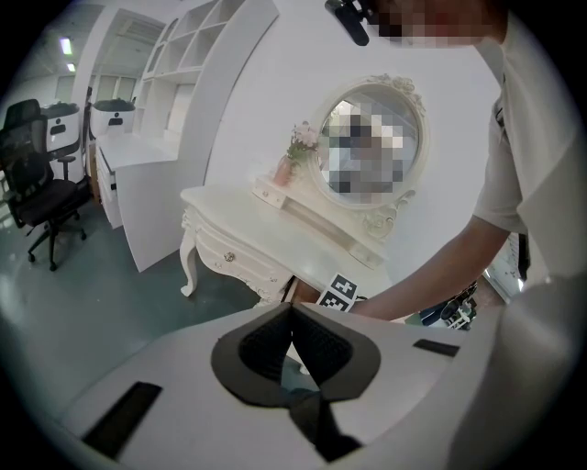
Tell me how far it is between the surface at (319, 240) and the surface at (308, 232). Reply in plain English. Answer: Going straight from the surface at (319, 240) to the surface at (308, 232) covers 6.0 cm.
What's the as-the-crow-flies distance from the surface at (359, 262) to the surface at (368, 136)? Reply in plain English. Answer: The distance separating the surface at (359, 262) and the surface at (368, 136) is roughly 59.7 cm.
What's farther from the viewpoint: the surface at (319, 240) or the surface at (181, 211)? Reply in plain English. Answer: Between the surface at (181, 211) and the surface at (319, 240), the one that lies farther from the camera is the surface at (181, 211).
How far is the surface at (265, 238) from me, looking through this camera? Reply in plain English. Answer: The picture puts the surface at (265, 238) at a depth of 43.6 cm.
